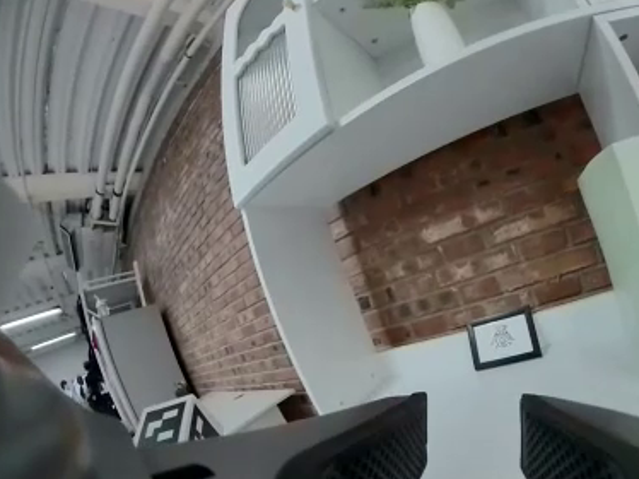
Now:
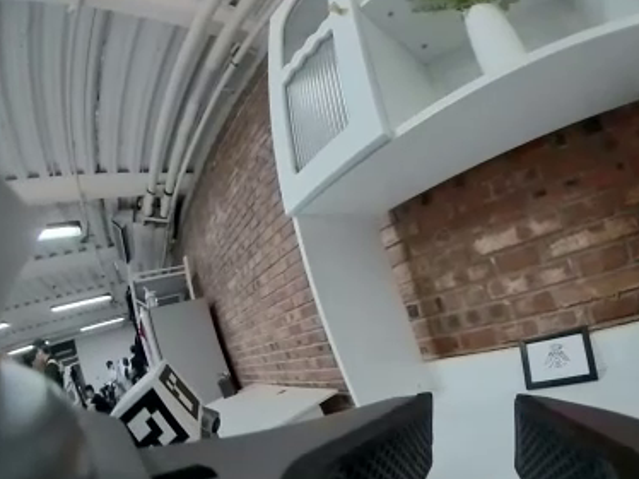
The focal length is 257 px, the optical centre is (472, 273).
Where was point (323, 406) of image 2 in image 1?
[282, 407]
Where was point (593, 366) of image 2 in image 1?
[537, 344]
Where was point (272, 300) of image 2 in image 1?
[224, 301]
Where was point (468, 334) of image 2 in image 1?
[420, 322]
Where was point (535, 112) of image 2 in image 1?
[474, 104]
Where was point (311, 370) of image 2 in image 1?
[267, 371]
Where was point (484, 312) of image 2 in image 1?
[433, 299]
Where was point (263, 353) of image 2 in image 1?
[218, 358]
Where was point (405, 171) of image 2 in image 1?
[351, 162]
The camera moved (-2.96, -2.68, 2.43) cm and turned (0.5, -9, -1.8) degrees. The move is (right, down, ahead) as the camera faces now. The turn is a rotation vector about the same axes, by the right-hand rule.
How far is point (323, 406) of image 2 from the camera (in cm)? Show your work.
Match in image 1: (282, 407)
Lens distortion: too large to triangulate
Estimated depth ≈ 109.9 cm
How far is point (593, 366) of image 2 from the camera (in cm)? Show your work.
Match in image 1: (537, 344)
Lens distortion: too large to triangulate
Estimated depth ≈ 48.3 cm
